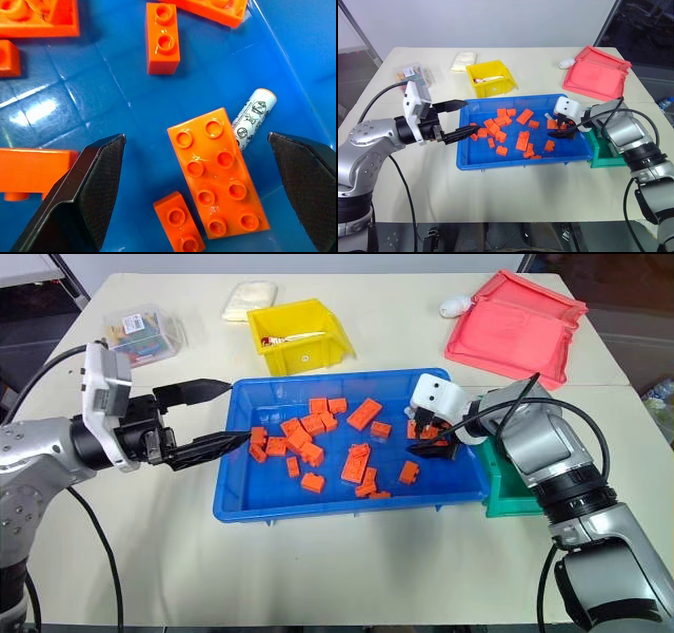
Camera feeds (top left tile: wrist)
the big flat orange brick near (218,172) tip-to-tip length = 6 centimetres
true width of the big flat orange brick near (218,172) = 3 centimetres
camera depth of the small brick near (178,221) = 10 centimetres
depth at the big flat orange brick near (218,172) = 10 centimetres
